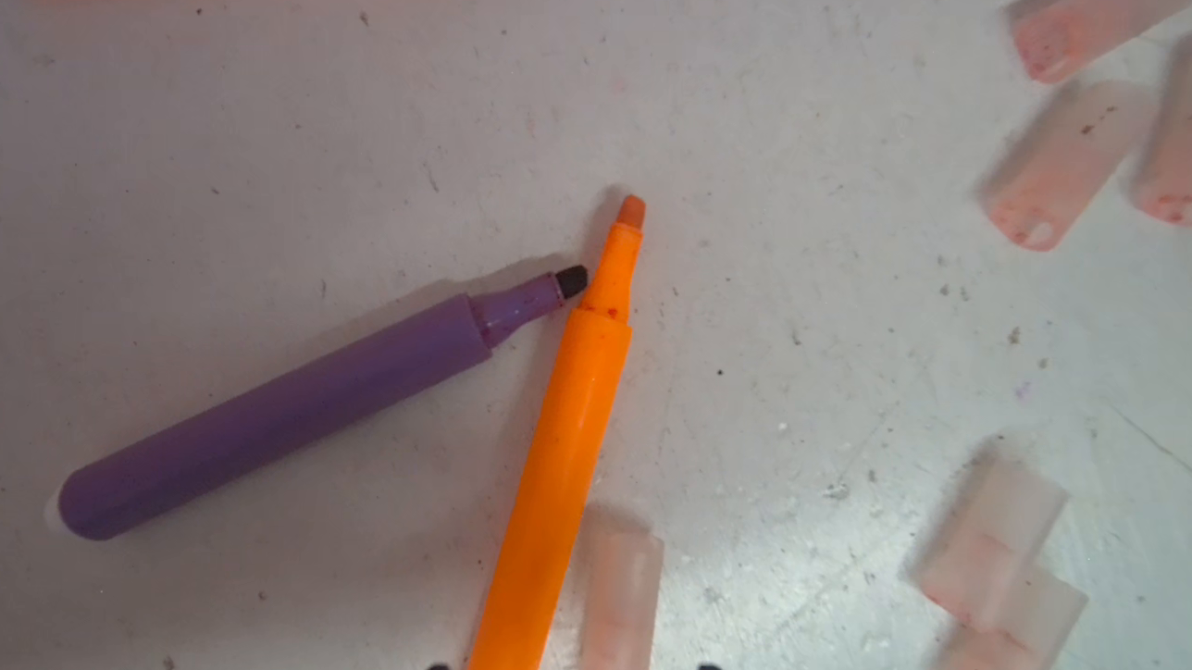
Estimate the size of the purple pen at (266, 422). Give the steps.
Physical span: about 12.1 cm
Edge pixels: (63, 518), (588, 273)
Span in the image = sqrt((588 - 63)^2 + (518 - 273)^2) = 579 px
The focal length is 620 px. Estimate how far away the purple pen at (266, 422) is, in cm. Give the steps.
Distance from the camera = focal length * physical span / span in the image = 620 * 12.1 / 579 = 13.0 cm
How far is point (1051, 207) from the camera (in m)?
0.137
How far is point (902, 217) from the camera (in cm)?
14.7
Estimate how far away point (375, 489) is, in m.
0.144
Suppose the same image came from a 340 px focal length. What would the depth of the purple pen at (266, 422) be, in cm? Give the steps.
Distance from the camera = focal length * physical span / span in the image = 340 * 12.1 / 579 = 7.1 cm
